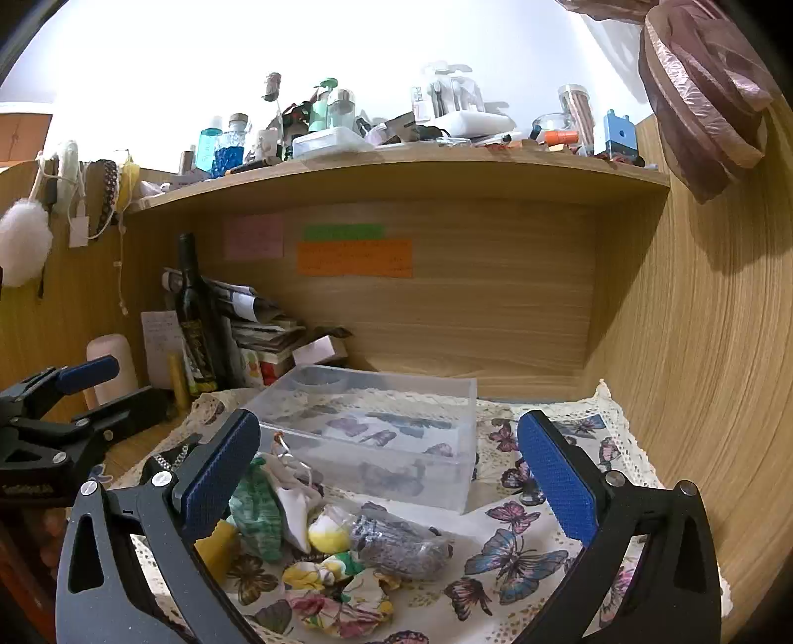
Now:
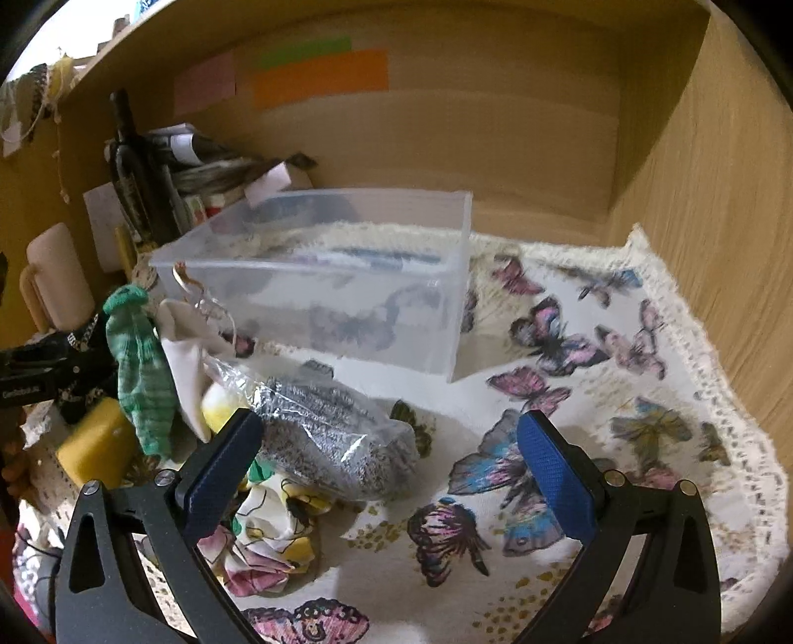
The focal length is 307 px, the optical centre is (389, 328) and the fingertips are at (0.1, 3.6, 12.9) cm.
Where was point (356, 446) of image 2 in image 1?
[422, 549]
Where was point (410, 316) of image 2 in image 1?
[433, 472]
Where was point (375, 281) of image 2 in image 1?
[406, 446]
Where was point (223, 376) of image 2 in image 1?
[331, 514]
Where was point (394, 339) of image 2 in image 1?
[423, 488]
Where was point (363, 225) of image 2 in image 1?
[389, 392]
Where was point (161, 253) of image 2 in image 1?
[227, 398]
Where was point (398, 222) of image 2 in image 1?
[417, 392]
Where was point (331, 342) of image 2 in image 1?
[379, 489]
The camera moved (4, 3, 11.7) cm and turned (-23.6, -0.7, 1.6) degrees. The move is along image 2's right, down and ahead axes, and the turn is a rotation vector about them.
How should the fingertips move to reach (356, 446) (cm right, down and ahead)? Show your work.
In image 1: (422, 549)
Lens distortion: too large to triangulate
Depth ≈ 10.6 cm
Right of the camera ≈ -1.2 cm
Down from the camera ≈ 4.3 cm
Offset = (right, down, depth) - fingertips = (-1.2, 4.3, 10.6) - (0.1, 3.6, 12.9) = (-1.3, 0.7, -2.3) cm
Between the fingers? yes
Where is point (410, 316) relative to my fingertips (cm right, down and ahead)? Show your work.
In image 1: (433, 472)
Lens distortion: too large to triangulate
Depth ≈ 17.0 cm
Right of the camera = (x - centre x) · depth / focal length = (410 - 389) · 17.0 / 307 = 1.2 cm
Down from the camera = (y - centre y) · depth / focal length = (316 - 328) · 17.0 / 307 = -0.7 cm
Offset = (right, down, depth) - fingertips = (1.2, -0.7, 17.0) - (0.1, 3.6, 12.9) = (1.1, -4.3, 4.1) cm
Between the fingers? no
